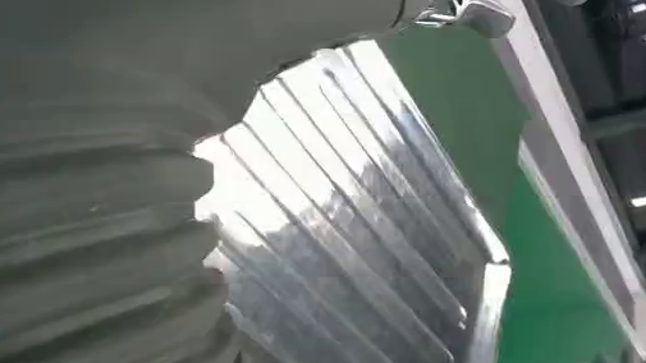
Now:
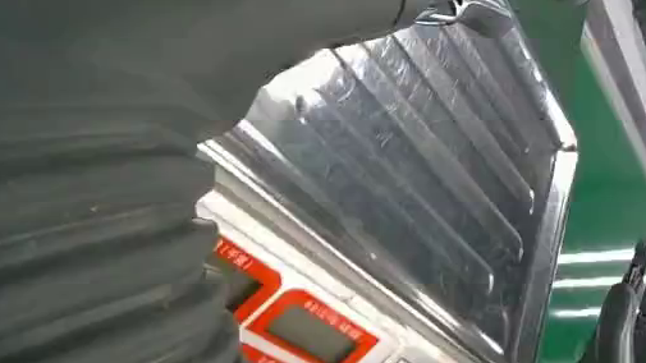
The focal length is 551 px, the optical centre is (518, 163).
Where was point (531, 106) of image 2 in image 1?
[459, 222]
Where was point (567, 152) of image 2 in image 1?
[498, 266]
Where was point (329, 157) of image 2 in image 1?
[242, 272]
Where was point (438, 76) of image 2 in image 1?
[360, 196]
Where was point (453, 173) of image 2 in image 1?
[376, 288]
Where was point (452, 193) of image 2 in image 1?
[374, 308]
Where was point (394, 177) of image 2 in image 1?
[311, 292]
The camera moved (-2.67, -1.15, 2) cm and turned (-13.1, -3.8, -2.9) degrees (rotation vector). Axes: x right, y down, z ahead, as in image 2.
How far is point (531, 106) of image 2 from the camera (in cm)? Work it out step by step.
In image 1: (459, 222)
Lens distortion: small
Without the rotation = (459, 222) rotated by (13.1, 3.8, 2.9) degrees = (496, 93)
Disparity in x = 496 - 531 = -35 px
Pixels from centre = 496 - 518 = -22 px
Depth = (focal length * move right - pixels from centre * move ahead) / disparity = (551 * (-2.67) - (-22) * 2) / (-35) = (-1471.17 - (-44)) / (-35) = -1427.17 / (-35) = 40.8 cm
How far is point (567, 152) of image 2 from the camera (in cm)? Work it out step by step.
In image 1: (498, 266)
Lens distortion: small
Without the rotation = (498, 266) rotated by (13.1, 3.8, 2.9) degrees = (533, 139)
Disparity in x = 533 - 567 = -34 px
Pixels from centre = 533 - 518 = 15 px
Depth = (focal length * move right - pixels from centre * move ahead) / disparity = (551 * (-2.67) - 15 * 2) / (-34) = (-1471.17 - 30) / (-34) = -1501.17 / (-34) = 44.2 cm
